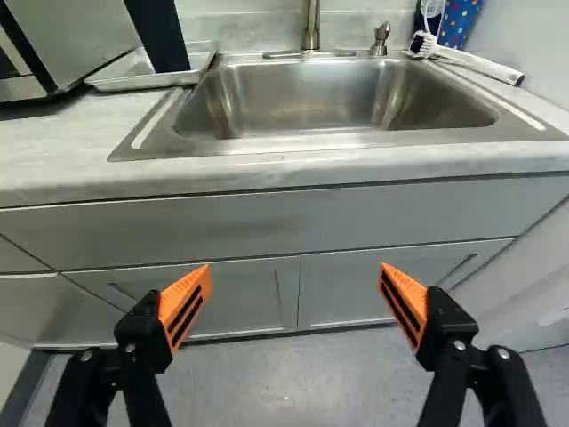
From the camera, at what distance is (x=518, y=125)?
317 millimetres

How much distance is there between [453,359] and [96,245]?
46.0 centimetres

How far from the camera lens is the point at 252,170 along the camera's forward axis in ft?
0.863

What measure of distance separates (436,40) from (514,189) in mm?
518

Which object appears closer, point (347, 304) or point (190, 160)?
point (190, 160)

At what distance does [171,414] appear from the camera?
0.749 metres

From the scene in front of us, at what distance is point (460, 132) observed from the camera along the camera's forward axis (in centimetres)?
30.3

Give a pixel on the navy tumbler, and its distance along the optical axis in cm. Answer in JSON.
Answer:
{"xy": [161, 36], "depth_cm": 39.4}

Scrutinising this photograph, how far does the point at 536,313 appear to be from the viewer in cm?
45.2

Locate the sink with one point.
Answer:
[311,139]

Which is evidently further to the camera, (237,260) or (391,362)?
(391,362)

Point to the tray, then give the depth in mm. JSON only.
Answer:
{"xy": [147, 82], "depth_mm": 420}

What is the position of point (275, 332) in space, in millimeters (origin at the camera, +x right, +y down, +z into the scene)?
(-75, 445, 865)

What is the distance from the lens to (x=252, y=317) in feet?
2.421

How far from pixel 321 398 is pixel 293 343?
8.26 inches

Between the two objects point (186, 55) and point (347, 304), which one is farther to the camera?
point (347, 304)

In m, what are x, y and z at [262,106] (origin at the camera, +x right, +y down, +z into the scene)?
(-0.093, -0.351, 0.637)

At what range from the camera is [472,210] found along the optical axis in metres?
0.359

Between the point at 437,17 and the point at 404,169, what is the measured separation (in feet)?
2.013

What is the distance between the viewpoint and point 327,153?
0.271m
